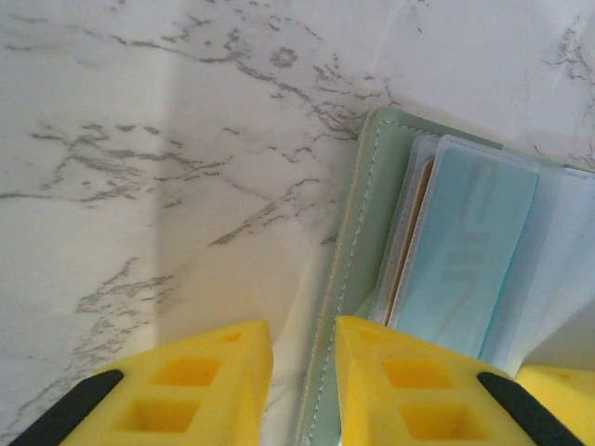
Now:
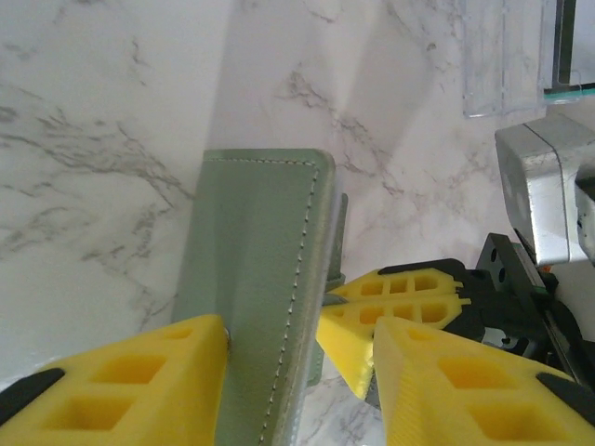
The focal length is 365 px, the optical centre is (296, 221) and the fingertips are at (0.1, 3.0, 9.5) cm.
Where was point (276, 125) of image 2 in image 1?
[533, 99]
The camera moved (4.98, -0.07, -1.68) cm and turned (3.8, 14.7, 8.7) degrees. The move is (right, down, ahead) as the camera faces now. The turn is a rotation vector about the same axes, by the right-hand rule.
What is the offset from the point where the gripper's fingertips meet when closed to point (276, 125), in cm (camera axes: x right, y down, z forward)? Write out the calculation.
In image 1: (533, 99)
Lens distortion: small
Without the rotation = (533, 99) rotated by (-3.8, -14.7, -8.7) degrees = (398, 114)
Disparity in x = 398 − 276 = 122 px
Pixels from centre = 398 − 296 = 102 px
Depth = (focal length × move right − pixels from centre × move ahead) / disparity = (365 × 4.98 − 102 × (-1.68)) / 122 = (1817.7 − (-171.36)) / 122 = 1989.06 / 122 = 16.3 cm
Right of the camera = (x − centre x) × depth / focal length = (276 − 296) × 16.3 / 365 = -0.9 cm
Down from the camera = (y − centre y) × depth / focal length = (125 − 221) × 16.3 / 365 = -4.3 cm
Offset = (right, down, depth) − fingertips = (-0.9, -4.3, 16.3) − (0.1, 3.0, 9.5) = (-1.0, -7.3, 6.8) cm
Would closing now pinch that exact spot? no
